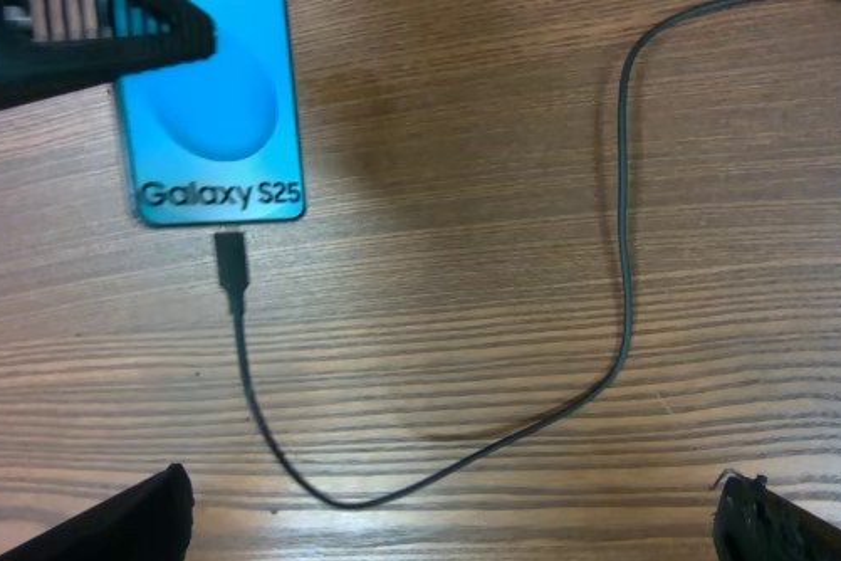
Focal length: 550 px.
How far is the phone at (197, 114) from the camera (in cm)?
19.5
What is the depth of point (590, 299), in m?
0.29
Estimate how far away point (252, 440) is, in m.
0.34
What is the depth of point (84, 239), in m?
0.34
